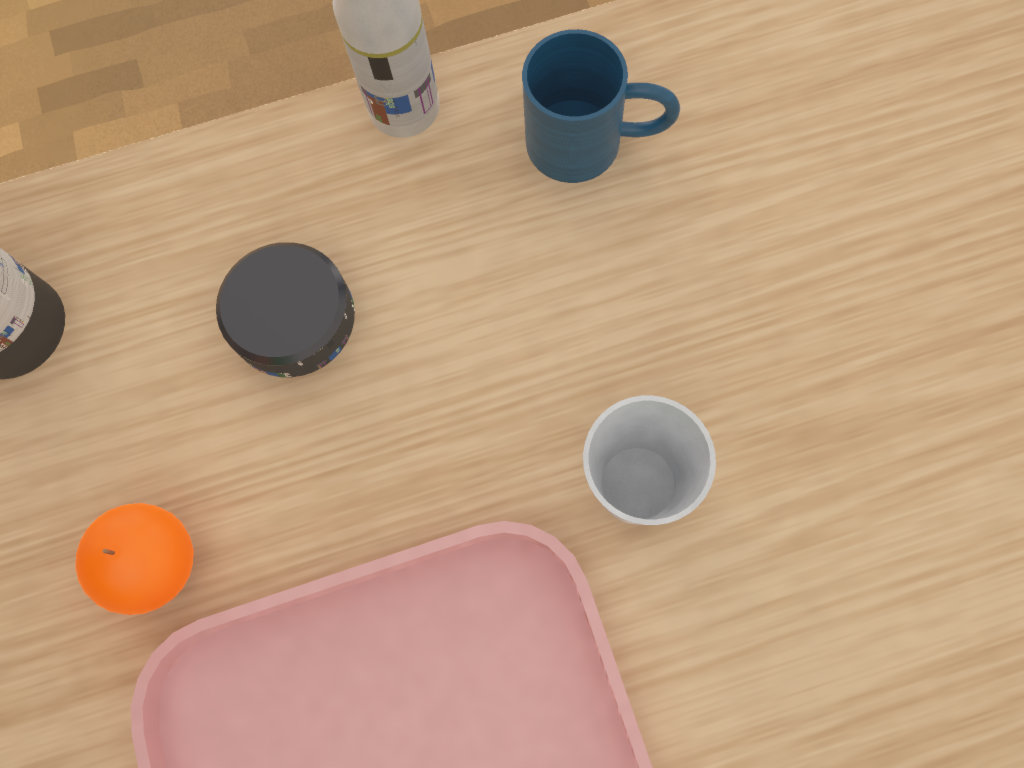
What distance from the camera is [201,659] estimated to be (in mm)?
574

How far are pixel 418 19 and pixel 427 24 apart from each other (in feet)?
3.38

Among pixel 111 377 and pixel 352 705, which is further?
pixel 111 377

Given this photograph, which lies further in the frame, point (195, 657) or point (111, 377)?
point (111, 377)

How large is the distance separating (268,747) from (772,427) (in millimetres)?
366

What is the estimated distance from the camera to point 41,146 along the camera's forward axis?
1.51 meters

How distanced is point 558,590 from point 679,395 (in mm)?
147

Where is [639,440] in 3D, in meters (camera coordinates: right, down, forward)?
(0.079, 0.035, 0.586)

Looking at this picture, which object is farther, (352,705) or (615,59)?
(615,59)

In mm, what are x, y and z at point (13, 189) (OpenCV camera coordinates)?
(-357, -139, 675)

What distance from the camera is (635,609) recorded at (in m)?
0.57

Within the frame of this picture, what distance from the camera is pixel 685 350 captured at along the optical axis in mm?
619

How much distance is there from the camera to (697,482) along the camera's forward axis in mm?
536

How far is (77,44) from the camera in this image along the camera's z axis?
155.8 cm

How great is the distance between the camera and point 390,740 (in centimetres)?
55.6

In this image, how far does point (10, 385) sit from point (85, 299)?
0.07 meters

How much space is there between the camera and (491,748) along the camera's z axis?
0.55 m
